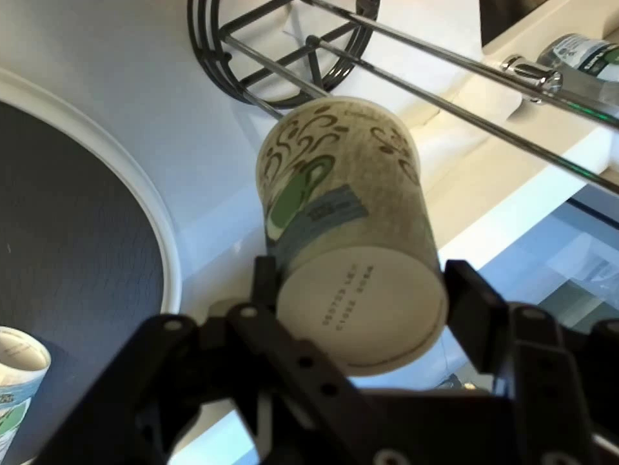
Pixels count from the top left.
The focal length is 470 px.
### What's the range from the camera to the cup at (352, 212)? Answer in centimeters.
about 16.3 cm

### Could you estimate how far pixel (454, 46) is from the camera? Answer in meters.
about 0.511 m

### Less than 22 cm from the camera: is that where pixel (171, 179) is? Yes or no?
no

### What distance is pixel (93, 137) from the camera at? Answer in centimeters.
about 34.0 cm

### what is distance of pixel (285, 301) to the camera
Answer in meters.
about 0.158 m

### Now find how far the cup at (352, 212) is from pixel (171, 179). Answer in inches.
about 11.5 in

